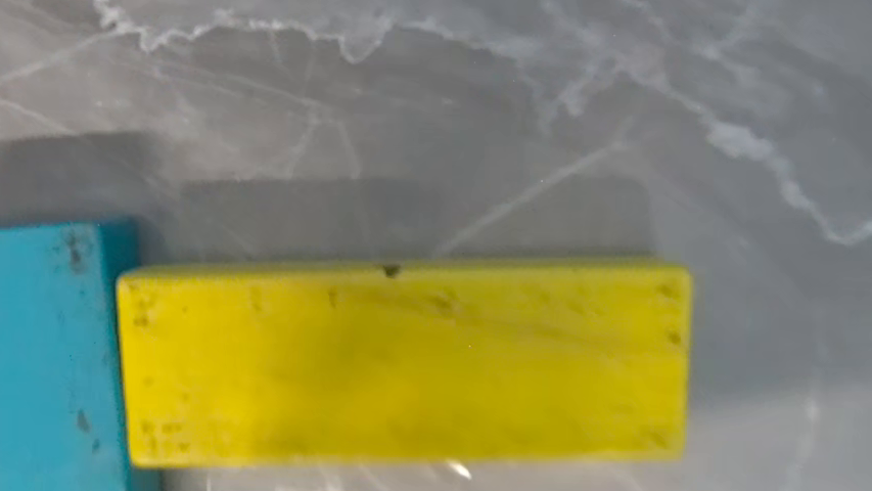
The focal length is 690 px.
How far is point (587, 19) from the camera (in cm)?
11.6
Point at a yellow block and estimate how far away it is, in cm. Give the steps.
Location: (286, 363)
Opposite edges: (123, 367), (687, 357)
Span in pixels = √((687 − 123)² + (367 − 357)²) = 564 px
Actual span ≈ 8.9 cm
Distance from the camera = focal length × actual span / span in pixels = 690 × 8.9 / 564 = 10.9 cm
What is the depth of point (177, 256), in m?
0.12
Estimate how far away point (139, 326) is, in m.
0.11
